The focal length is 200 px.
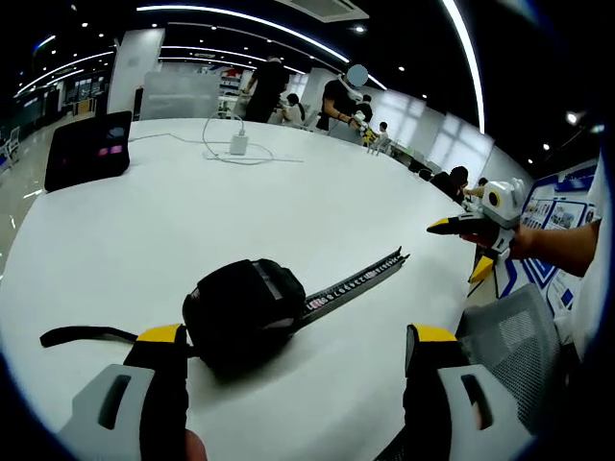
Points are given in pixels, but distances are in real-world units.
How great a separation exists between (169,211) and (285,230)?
17.8 cm

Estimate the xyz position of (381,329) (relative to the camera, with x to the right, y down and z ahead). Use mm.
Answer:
(95, 113, 207)

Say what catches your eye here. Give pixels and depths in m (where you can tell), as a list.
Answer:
- dark tablet (88, 150)
- case (246, 308): 0.098 m

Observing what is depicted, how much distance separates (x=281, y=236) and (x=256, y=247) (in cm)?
4.5

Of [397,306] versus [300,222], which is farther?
[300,222]

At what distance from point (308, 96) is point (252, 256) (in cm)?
679.2

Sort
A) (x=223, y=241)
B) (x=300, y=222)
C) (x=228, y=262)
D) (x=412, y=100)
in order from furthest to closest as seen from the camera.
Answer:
(x=412, y=100)
(x=300, y=222)
(x=223, y=241)
(x=228, y=262)

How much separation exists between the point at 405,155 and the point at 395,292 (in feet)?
19.105

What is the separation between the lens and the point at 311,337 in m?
0.179

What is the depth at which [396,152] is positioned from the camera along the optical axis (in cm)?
505.4

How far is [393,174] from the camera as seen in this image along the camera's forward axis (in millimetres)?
1036

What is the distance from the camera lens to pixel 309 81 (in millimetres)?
5245

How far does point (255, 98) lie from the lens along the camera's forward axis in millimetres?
2342

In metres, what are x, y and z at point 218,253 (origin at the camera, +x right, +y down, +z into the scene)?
(-0.098, 0.023, 0.226)

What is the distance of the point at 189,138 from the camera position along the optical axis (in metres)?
0.518

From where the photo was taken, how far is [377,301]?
24.2 centimetres

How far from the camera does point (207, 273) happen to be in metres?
0.199

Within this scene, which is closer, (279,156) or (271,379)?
(271,379)
